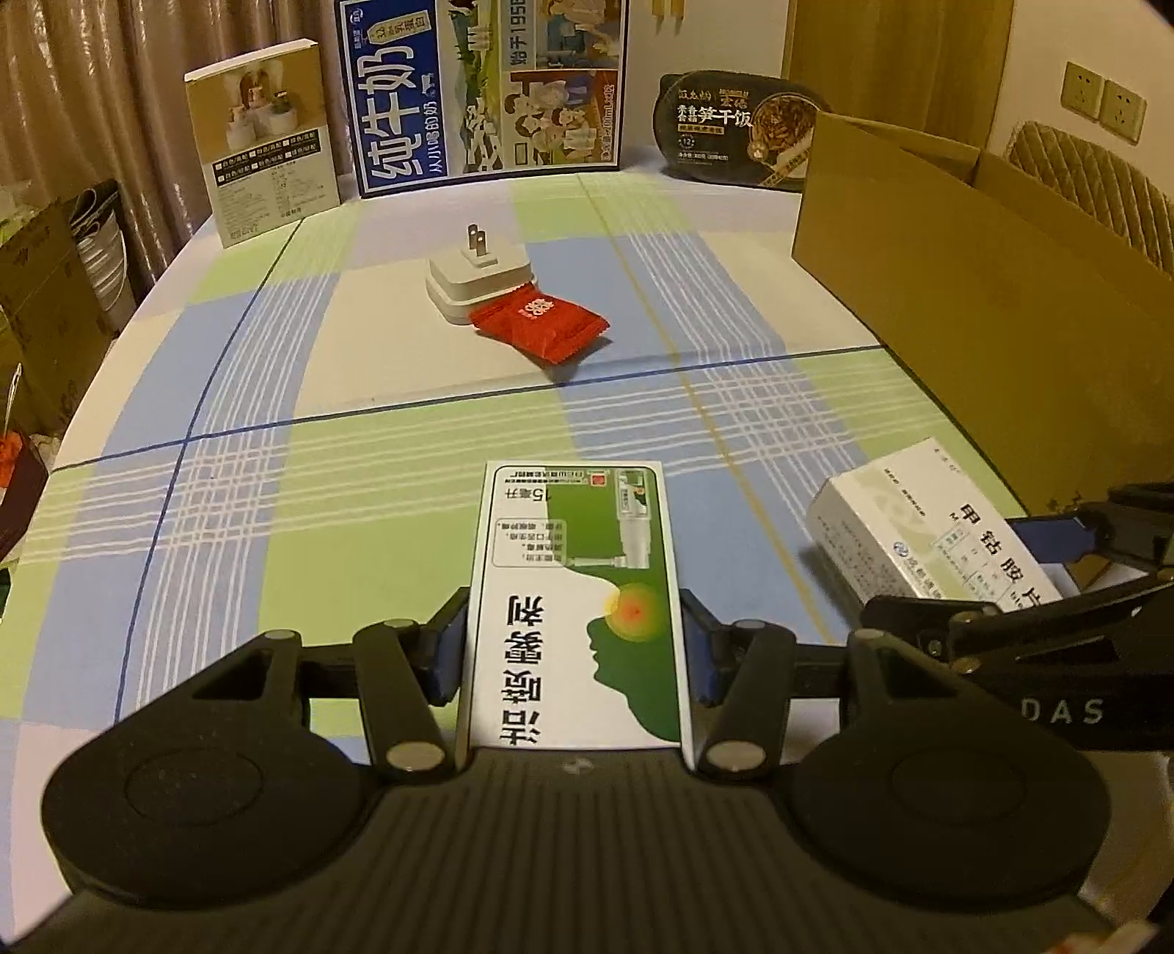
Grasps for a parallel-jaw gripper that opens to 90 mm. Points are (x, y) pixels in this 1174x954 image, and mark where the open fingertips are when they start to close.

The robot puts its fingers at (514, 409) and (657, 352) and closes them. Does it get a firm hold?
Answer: No

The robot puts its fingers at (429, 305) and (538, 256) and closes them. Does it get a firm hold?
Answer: Yes

